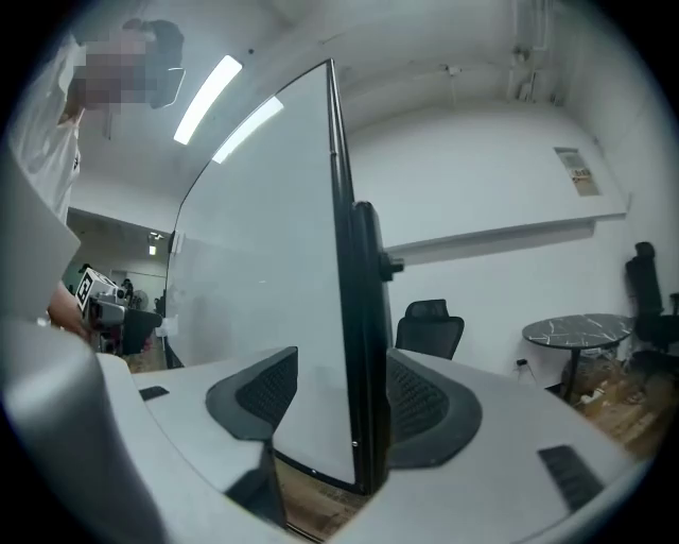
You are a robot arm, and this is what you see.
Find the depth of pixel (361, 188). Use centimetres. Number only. 151.0
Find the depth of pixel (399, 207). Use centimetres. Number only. 129.0
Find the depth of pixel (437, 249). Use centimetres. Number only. 117.3
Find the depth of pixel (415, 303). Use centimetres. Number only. 109.2
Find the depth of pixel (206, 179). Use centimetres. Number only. 47.0
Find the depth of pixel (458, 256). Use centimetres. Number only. 108.8
